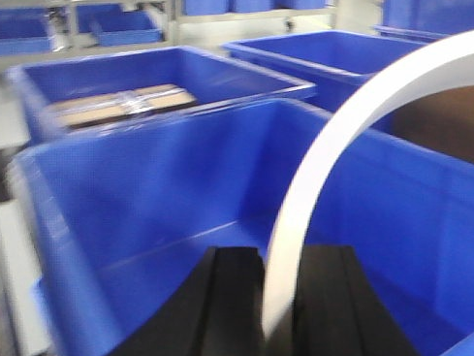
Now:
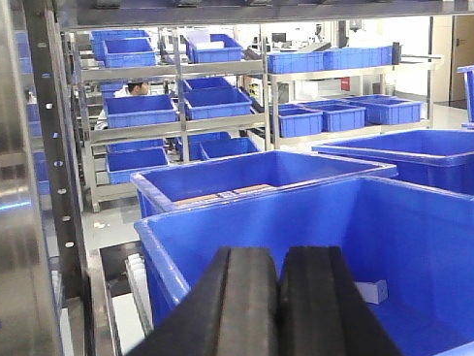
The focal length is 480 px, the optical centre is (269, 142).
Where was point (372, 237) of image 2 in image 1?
[285, 162]
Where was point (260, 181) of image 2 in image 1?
[163, 80]
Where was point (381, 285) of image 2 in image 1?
hidden
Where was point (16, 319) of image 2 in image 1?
out of view
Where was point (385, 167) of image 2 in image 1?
[302, 86]
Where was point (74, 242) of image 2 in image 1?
out of view
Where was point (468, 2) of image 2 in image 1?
out of view
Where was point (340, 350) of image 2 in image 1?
on the gripper
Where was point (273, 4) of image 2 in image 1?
out of view
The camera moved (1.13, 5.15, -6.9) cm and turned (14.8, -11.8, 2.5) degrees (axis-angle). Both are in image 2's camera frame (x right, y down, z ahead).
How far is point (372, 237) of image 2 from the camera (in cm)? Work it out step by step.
Same point in image 1: (285, 162)
Lens distortion: small
Without the rotation = (285, 162) rotated by (-14.8, 11.8, -2.5) degrees = (394, 290)
Shift in y = 290 - 237 = 53 px
Pixels from centre = 290 - 142 = 148 px
Depth = (focal length × move down - pixels from centre × move ahead) / shift = (480 × 5.15 - 148 × (-6.9)) / 53 = (2472 - (-1021.2)) / 53 = 3493.2 / 53 = 65.9 cm
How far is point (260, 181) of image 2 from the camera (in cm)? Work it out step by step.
Same point in image 1: (163, 80)
Lens distortion: small
Without the rotation = (163, 80) rotated by (-14.8, 11.8, -2.5) degrees = (264, 208)
Shift in y = 208 - 181 = 27 px
Pixels from centre = 208 - 142 = 66 px
Depth = (focal length × move down - pixels from centre × move ahead) / shift = (480 × 5.15 - 66 × (-6.9)) / 27 = (2472 - (-455.4)) / 27 = 2927.4 / 27 = 108.4 cm
